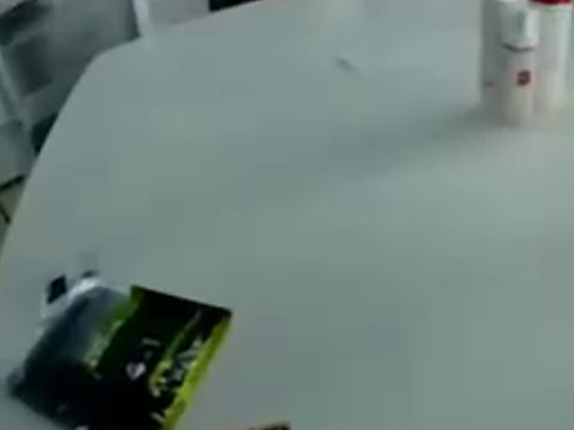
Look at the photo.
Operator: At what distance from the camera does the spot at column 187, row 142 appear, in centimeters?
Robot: 51.0
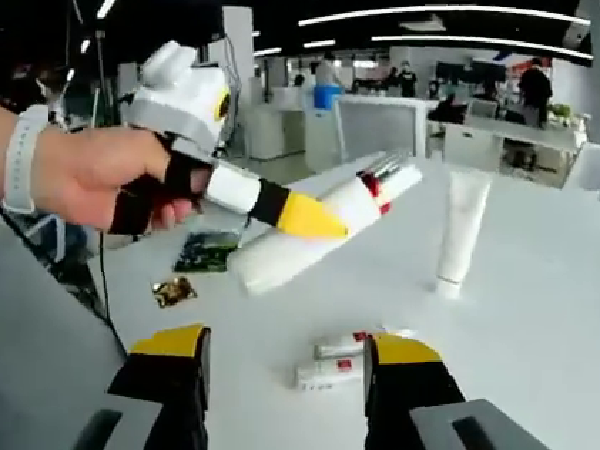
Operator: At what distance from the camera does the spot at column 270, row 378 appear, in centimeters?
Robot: 30.5
